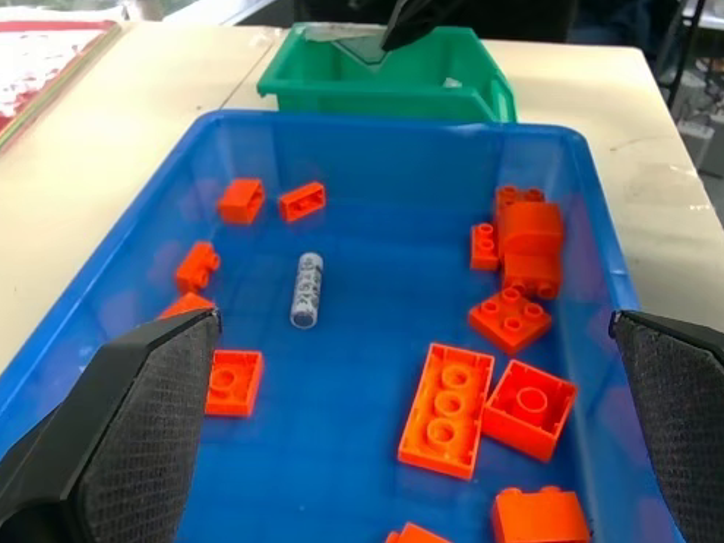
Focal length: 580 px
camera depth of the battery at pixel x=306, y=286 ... 12 inches.
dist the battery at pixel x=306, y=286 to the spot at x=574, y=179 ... 6 inches.
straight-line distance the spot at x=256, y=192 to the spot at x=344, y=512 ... 9 inches.
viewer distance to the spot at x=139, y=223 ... 11 inches.
